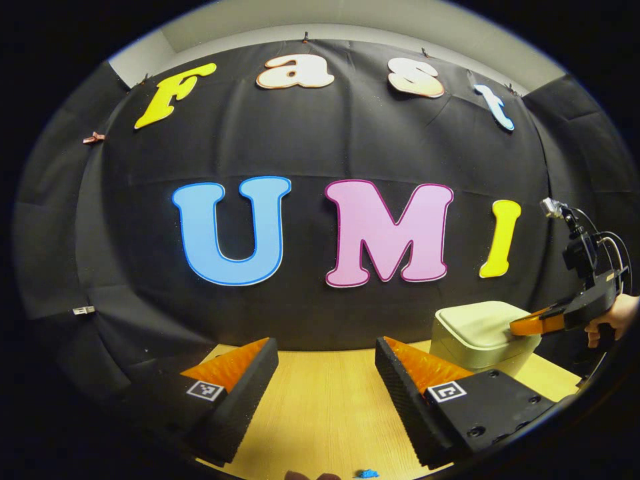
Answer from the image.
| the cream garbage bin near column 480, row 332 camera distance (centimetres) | 25.8 |
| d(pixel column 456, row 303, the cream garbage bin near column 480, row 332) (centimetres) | 33.7 |
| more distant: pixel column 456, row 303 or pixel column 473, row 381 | pixel column 456, row 303 |
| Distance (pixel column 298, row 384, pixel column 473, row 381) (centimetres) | 60.1 |
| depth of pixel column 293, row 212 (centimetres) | 50.5 |
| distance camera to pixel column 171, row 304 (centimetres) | 53.6 |
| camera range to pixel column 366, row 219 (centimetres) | 51.5 |
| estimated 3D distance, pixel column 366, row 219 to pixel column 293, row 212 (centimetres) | 18.0 |
